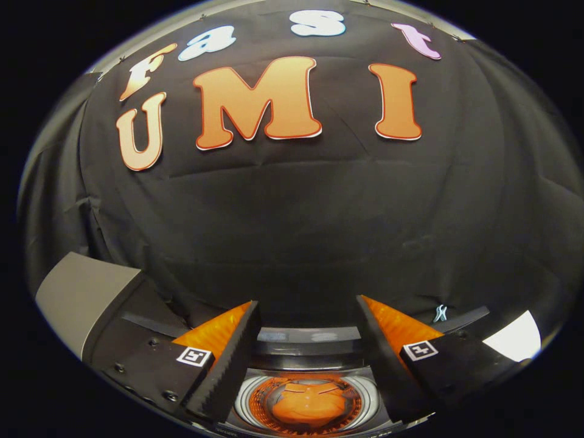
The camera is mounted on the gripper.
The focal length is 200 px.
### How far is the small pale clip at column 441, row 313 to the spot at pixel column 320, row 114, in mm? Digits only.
1304

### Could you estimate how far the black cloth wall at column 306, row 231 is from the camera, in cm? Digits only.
64.1

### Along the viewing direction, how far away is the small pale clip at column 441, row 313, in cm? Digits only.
80.0

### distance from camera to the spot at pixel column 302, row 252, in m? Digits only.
0.675

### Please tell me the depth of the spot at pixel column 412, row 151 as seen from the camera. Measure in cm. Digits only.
50.9

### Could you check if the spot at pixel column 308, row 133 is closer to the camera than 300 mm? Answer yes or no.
no

